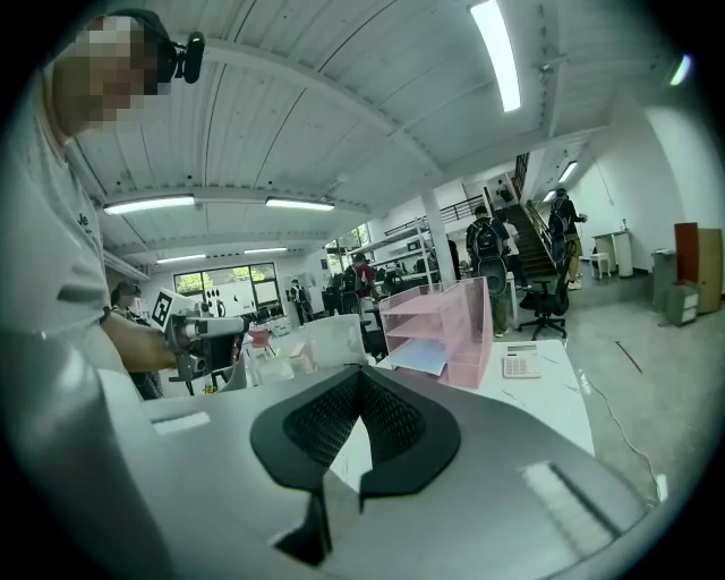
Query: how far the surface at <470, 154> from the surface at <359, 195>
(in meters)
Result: 2.32
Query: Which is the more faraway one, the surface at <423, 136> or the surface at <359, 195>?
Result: surface at <359, 195>
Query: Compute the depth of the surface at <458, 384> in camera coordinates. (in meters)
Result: 0.44
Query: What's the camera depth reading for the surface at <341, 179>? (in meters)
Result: 2.26
